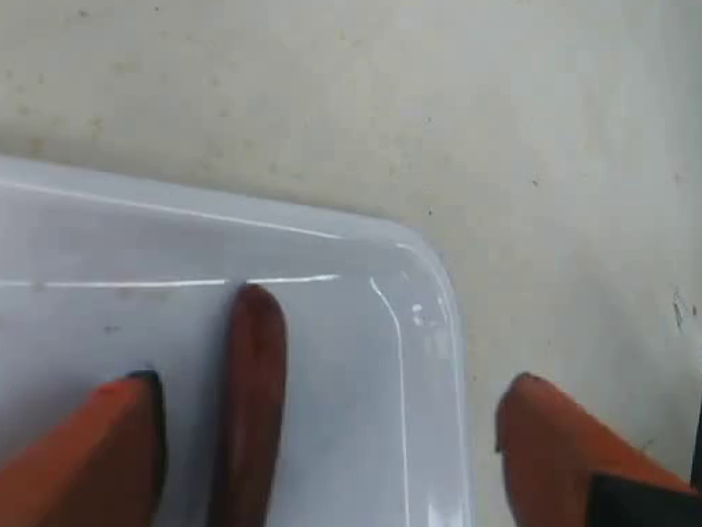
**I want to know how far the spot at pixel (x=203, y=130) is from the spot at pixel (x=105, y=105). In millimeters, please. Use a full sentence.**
The distance separating the spot at pixel (x=203, y=130) and the spot at pixel (x=105, y=105) is roughly 23 millimeters.

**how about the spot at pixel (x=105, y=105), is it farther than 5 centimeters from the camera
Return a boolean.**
True

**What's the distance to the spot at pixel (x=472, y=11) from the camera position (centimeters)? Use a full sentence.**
The spot at pixel (x=472, y=11) sits 24.3 centimeters from the camera.

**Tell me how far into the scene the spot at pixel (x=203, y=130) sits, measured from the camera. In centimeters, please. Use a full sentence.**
Measured from the camera, the spot at pixel (x=203, y=130) is 14.8 centimeters away.

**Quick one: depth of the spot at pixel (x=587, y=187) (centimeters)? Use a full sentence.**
The camera is separated from the spot at pixel (x=587, y=187) by 30.3 centimeters.

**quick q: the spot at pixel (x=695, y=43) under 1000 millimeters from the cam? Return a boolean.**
True

